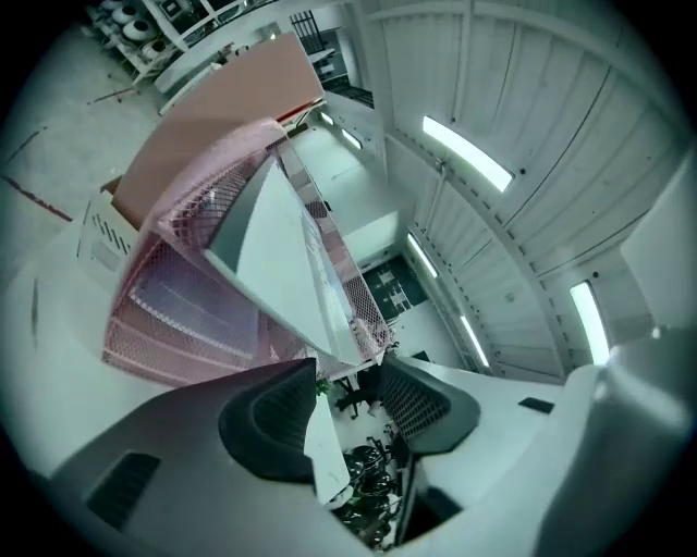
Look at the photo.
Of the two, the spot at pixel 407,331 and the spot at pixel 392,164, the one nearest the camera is the spot at pixel 392,164.
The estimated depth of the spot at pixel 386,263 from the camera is 481 centimetres.
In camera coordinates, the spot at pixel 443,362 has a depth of 391 centimetres.
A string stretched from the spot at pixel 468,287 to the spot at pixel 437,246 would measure 115 centimetres.
